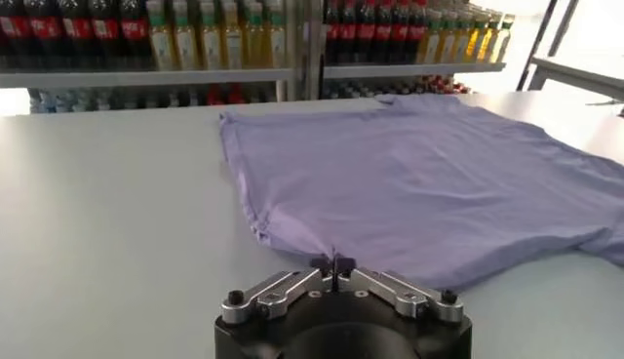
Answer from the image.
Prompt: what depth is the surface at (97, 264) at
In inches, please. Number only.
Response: 11.0

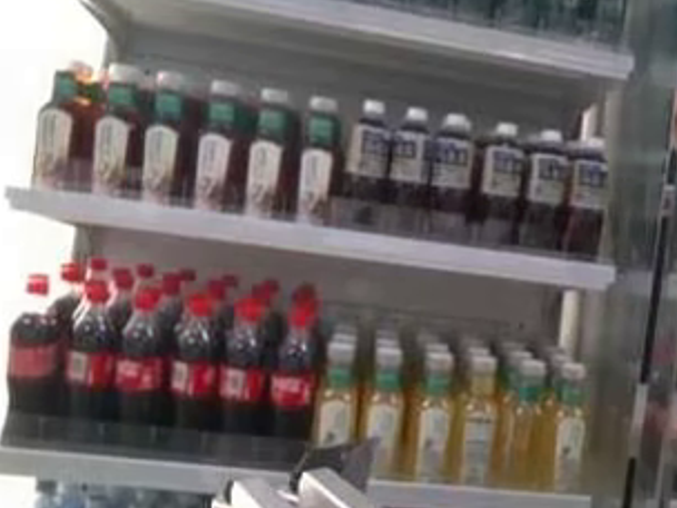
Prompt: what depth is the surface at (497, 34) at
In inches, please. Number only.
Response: 44.1

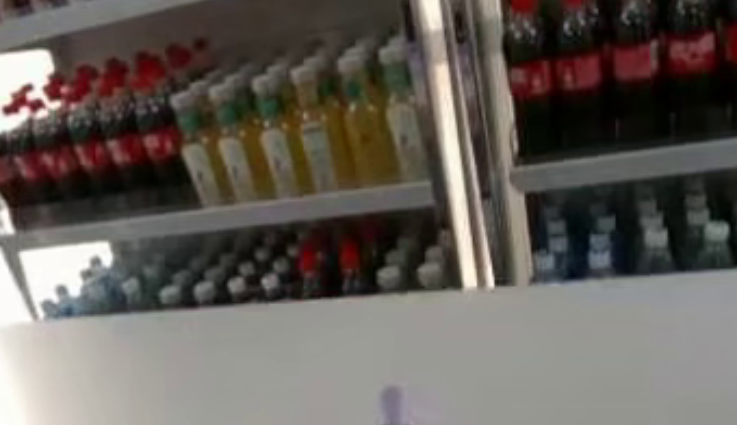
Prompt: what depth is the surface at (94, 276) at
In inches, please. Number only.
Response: 59.8

